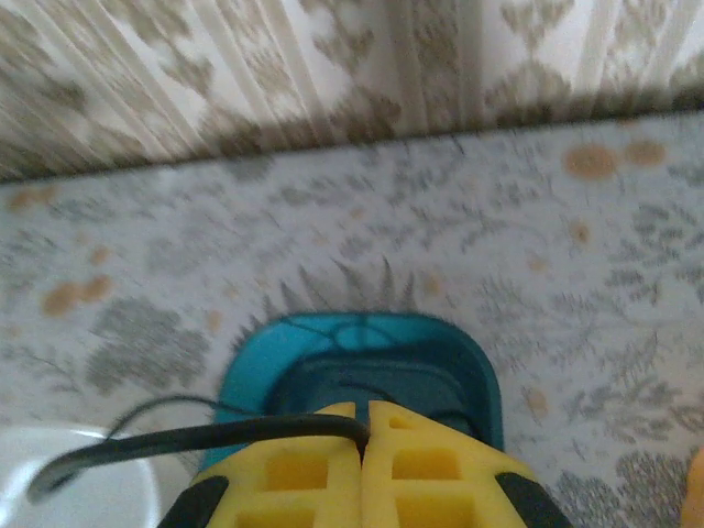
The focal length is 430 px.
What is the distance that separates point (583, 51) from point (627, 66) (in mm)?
40

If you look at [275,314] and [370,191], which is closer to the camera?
[275,314]

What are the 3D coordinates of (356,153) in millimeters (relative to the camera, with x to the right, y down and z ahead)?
(2, -105, 409)

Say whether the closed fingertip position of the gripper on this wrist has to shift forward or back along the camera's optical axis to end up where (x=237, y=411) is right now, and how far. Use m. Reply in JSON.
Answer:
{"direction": "forward", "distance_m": 0.171}

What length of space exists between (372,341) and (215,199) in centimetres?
23.6

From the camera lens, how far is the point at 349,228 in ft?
1.22

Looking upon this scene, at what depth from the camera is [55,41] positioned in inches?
14.08

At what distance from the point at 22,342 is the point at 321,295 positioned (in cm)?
29.8

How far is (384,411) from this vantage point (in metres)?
0.09

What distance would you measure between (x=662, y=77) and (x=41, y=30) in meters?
0.50

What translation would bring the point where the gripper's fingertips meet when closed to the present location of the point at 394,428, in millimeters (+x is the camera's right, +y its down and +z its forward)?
(6, -5, -14)

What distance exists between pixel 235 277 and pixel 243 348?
12.2 cm

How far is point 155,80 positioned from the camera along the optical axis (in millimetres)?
385

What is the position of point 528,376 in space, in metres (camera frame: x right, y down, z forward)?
(0.115, 0.075, 0.282)

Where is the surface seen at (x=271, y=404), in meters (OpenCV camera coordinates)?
(-0.059, 0.099, 0.301)

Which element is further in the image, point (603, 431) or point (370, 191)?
point (370, 191)

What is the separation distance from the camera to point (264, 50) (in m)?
0.35

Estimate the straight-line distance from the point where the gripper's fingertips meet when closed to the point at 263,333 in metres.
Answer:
0.19

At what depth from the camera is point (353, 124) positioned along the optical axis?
0.41m

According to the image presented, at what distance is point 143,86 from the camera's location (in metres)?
0.39

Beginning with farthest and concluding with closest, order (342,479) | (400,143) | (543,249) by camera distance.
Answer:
(400,143) > (543,249) > (342,479)

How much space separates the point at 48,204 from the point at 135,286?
195mm

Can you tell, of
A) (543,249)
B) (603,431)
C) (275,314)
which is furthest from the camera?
(275,314)

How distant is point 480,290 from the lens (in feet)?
1.04

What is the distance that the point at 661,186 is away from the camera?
32.0 centimetres

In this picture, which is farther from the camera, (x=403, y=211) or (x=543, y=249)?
(x=403, y=211)

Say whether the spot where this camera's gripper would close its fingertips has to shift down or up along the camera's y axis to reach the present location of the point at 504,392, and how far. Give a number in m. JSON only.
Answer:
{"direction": "down", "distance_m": 0.049}
